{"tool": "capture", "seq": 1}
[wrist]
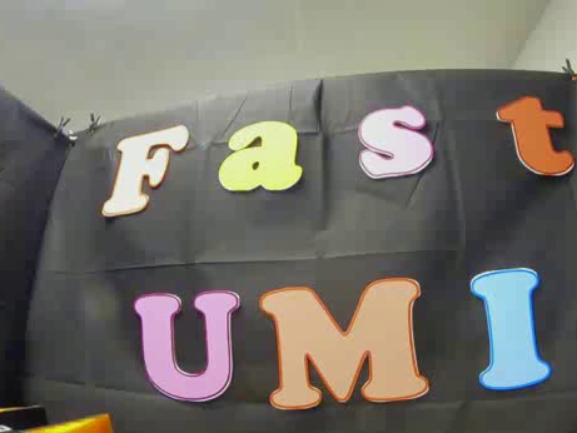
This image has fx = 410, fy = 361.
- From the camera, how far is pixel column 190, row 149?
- 120.5 centimeters.
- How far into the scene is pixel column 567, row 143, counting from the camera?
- 94.5 centimeters.
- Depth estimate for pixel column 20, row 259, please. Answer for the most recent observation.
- 104.1 centimeters.
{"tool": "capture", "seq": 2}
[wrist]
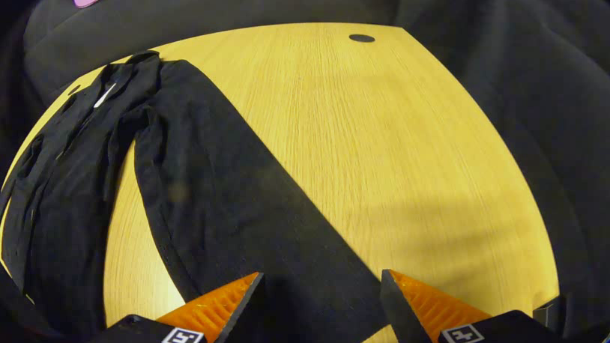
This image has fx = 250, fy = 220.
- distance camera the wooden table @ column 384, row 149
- 23.0 centimeters.
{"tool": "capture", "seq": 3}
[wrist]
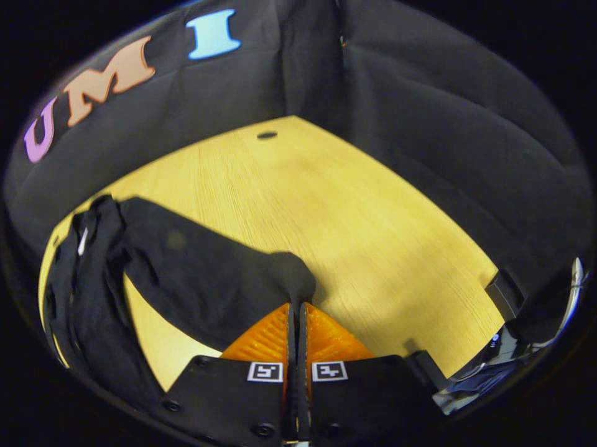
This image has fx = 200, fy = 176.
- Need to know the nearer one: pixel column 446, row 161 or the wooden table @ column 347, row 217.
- The wooden table @ column 347, row 217.
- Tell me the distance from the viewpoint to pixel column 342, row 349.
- 8.0 centimeters.
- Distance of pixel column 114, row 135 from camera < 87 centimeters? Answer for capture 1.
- No.
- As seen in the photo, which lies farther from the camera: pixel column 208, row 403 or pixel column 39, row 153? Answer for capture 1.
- Pixel column 39, row 153.
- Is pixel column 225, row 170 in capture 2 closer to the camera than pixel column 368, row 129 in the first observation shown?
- Yes.
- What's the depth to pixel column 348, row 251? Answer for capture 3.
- 21.8 centimeters.
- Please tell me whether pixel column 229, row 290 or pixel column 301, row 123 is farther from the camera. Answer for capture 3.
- Pixel column 301, row 123.
